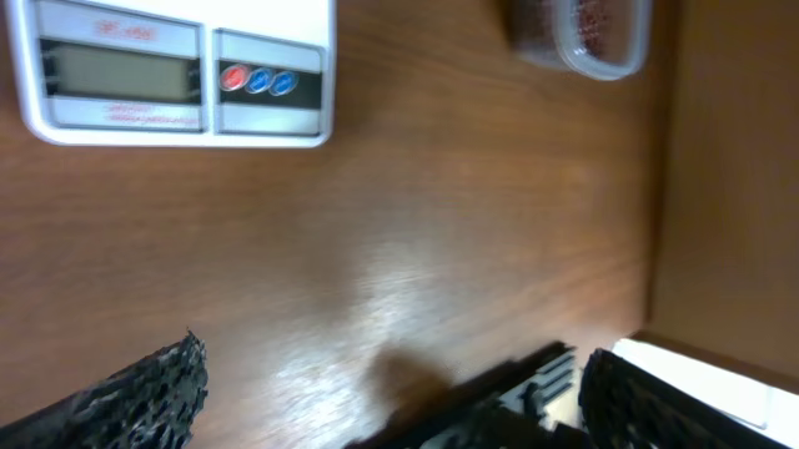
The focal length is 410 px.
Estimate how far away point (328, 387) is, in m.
0.320
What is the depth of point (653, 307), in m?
0.789
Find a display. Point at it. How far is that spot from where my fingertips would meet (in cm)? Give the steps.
Where the fingertips would meet: at (396, 368), depth ≈ 9.5 cm
Display: at (101, 72), depth ≈ 19.1 cm
Ahead = object depth − fingertip depth = 19.1 − 9.5 = 9.6 cm
Right of the fingertips ≈ -14.1 cm
Down from the fingertips ≈ -10.6 cm
Straight-line distance = √(ahead² + right² + down²) = √(9.6² + (-14.1)² + (-10.6)²) = 20.1 cm
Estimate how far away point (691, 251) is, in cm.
74.1
